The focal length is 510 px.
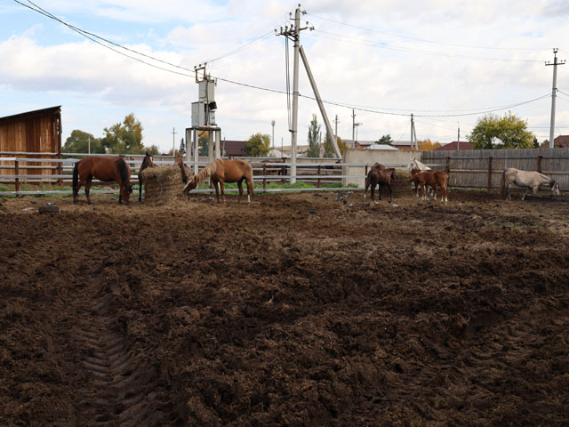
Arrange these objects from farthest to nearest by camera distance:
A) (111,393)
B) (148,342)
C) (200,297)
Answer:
1. (200,297)
2. (148,342)
3. (111,393)

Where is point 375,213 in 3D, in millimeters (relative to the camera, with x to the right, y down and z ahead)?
(2154, -11, 11955)

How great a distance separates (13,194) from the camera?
14.0m

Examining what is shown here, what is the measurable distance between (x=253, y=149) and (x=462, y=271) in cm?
6282

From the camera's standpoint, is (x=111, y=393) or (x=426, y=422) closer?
(x=426, y=422)

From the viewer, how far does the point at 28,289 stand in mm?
5256

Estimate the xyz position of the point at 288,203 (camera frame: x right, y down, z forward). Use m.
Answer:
(0.11, -0.27, 13.52)

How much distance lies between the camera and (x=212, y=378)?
3.22m

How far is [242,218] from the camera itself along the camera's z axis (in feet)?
33.8

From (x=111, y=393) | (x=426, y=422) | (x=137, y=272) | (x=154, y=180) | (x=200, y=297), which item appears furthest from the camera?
(x=154, y=180)

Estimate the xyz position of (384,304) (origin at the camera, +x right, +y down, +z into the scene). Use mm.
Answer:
(927, 844, 4687)

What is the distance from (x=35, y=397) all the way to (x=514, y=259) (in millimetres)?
5468

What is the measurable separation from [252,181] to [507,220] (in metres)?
6.61

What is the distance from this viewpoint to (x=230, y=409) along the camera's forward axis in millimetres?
2919

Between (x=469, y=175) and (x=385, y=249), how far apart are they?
1661 centimetres

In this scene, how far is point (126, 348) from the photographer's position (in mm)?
3990

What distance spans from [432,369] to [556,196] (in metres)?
15.5

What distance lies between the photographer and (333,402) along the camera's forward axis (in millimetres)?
2940

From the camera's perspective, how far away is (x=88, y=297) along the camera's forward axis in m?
5.29

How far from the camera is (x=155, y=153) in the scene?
4840cm

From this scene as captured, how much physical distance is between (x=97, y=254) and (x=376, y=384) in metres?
5.03

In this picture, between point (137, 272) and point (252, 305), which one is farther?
point (137, 272)

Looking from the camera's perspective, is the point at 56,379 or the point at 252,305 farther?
the point at 252,305
